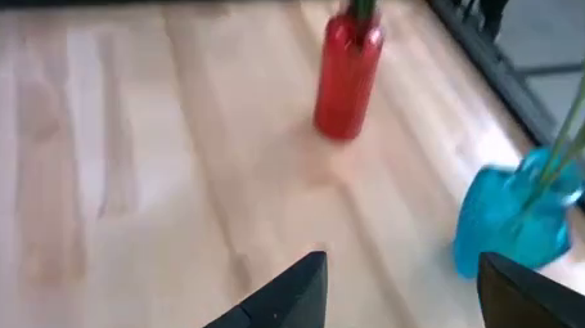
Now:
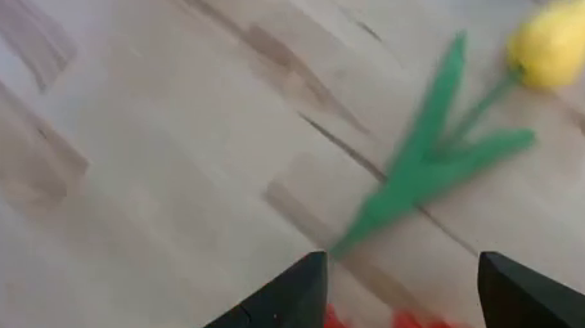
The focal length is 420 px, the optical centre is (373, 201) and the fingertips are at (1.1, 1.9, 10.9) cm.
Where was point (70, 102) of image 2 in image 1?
[108, 236]
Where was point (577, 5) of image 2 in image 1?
out of view
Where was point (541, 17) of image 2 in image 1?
out of view
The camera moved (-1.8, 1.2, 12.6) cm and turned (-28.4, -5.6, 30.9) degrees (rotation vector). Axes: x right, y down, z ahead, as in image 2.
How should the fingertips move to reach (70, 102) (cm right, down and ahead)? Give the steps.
In image 1: (108, 236)
Lens distortion: small
Without the rotation = (108, 236) rotated by (28.4, 5.6, -30.9) degrees = (159, 153)
Shift in x = 159 - 70 = 89 px
Pixels from centre = 159 - 373 = -214 px
Depth = (focal length · move right - pixels from centre · move ahead) / shift = (420 · (-1.8) - (-214) · 12.6) / 89 = (-756 - (-2696.4)) / 89 = 1940.4 / 89 = 21.8 cm
Right of the camera ≈ -16.0 cm
Down from the camera ≈ -5.2 cm
Offset = (right, down, depth) - fingertips = (-16.0, -5.2, 21.8) - (1.1, 1.9, 10.9) = (-17.1, -7.1, 10.9) cm
Between the fingers? no
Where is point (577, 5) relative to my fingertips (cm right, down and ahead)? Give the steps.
In image 1: out of view, so can't triangulate
Depth by eye ≈ 18.4 cm
Right of the camera ≈ 9.1 cm
Down from the camera ≈ -8.7 cm
Offset = (right, down, depth) - fingertips = (9.1, -8.7, 18.4) - (1.1, 1.9, 10.9) = (8.0, -10.6, 7.5) cm
Between the fingers? no
